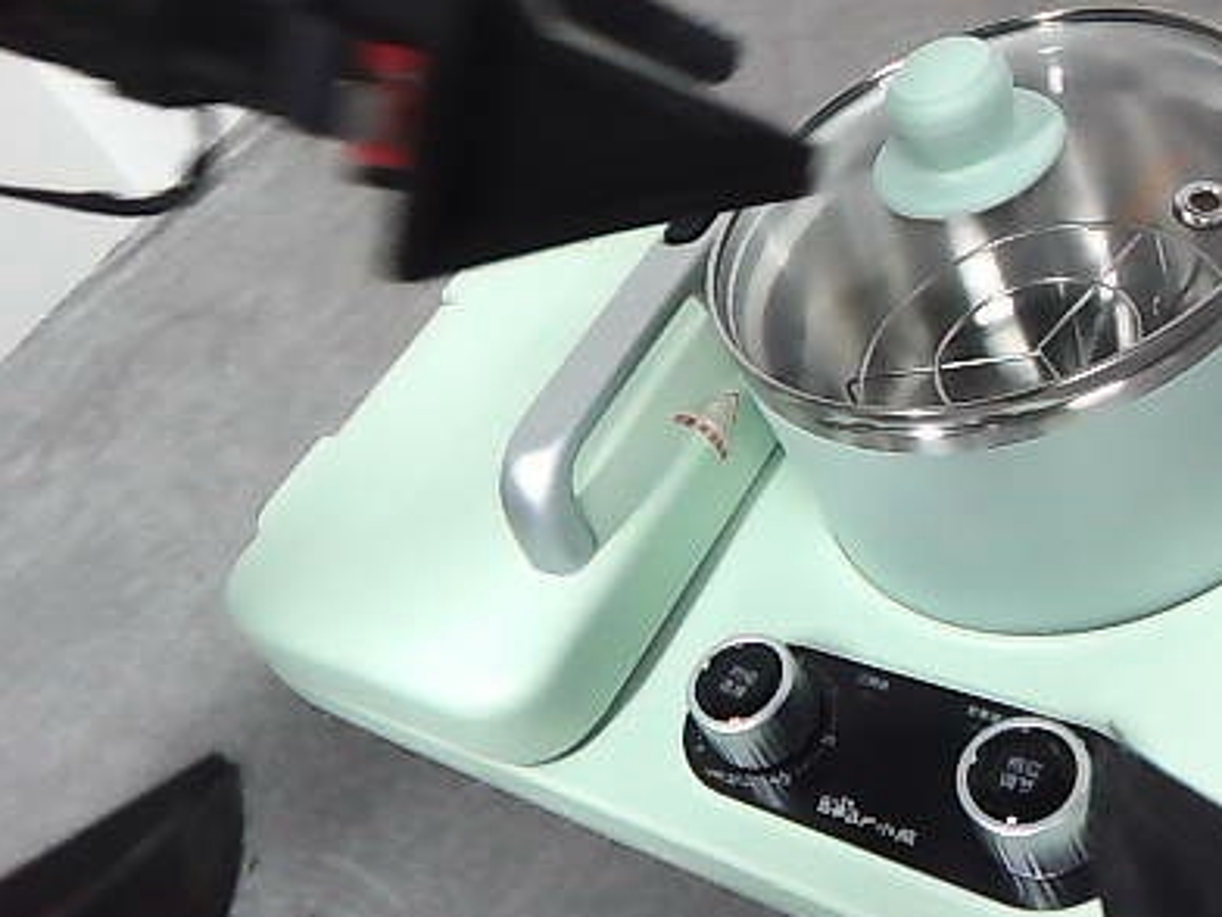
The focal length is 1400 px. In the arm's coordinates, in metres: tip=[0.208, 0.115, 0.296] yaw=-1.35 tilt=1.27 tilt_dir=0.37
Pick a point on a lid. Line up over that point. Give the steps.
Lid: at (1058, 201)
Spot straight below the gripper: below the image
Error right in the image ≈ 0.054 m
Error up in the image ≈ 0.241 m
Image right, in the arm's axes = (cos(yaw), sin(yaw)) = (cos(-1.35), sin(-1.35)) = (0.219, -0.976)
Image up, in the arm's axes = (-sin(yaw), cos(yaw)) = (0.976, 0.219)
Move = error right · image right + error up · image up = 0.054 · (0.219, -0.976) + 0.241 · (0.976, 0.219) = (0.247, 0.000) m
Target = tip + move = (0.208, 0.115) + (0.247, 0.000) = (0.455, 0.115) m
Distance to move = √(0.247² + 0.000²) = 0.247 m
Lined up to begin with (within 0.02 m)? 0.247 ≥ 0.02, so no
